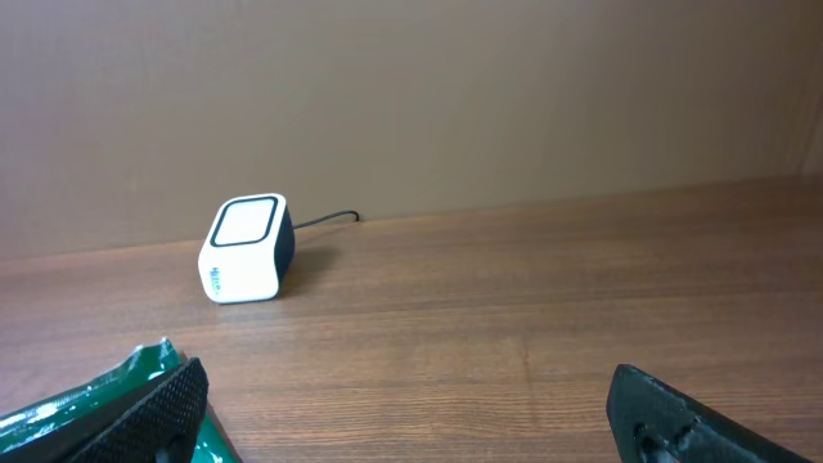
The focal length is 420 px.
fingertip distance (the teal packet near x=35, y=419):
40 cm
